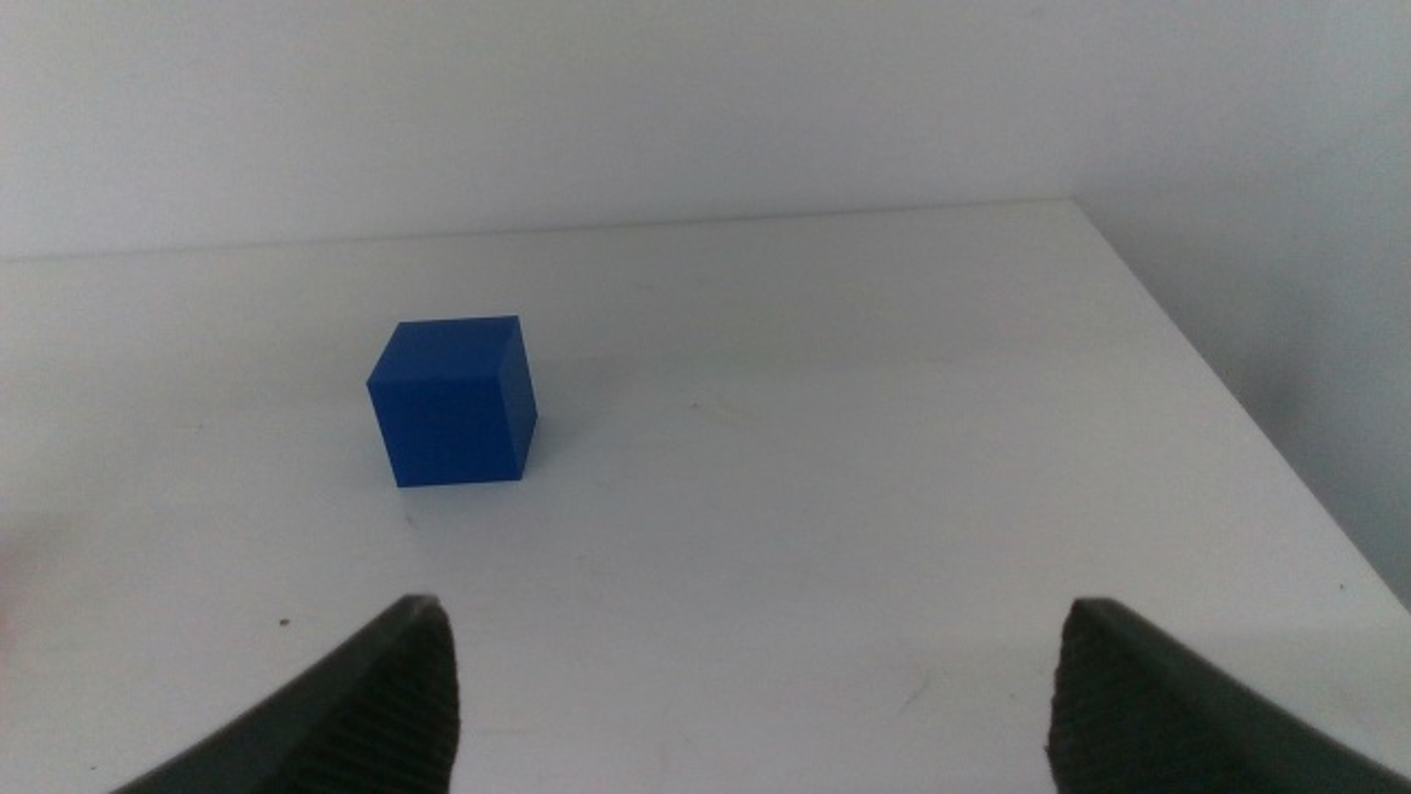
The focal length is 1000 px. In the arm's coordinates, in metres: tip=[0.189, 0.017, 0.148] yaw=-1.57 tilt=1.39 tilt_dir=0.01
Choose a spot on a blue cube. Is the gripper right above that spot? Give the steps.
Blue cube: at (448, 384)
Going straight down, the gripper lands: below the image
Gap right in the image ≈ -0.110 m
Gap up in the image ≈ 0.244 m
Image right, in the arm's axes = (cos(yaw), sin(yaw)) = (cos(-1.57), sin(-1.57)) = (0.001, -1.000)
Image up, in the arm's axes = (-sin(yaw), cos(yaw)) = (1.000, 0.001)
Move = gap right × image right + gap up × image up = -0.110 × (0.001, -1.000) + 0.244 × (1.000, 0.001) = (0.244, 0.110) m
New position = tip + move = (0.189, 0.017) + (0.244, 0.110) = (0.433, 0.127) m
Length of the move = √(0.244² + 0.110²) = 0.268 m
Lined up (within 0.02 m)? 0.268 ≥ 0.02, so no
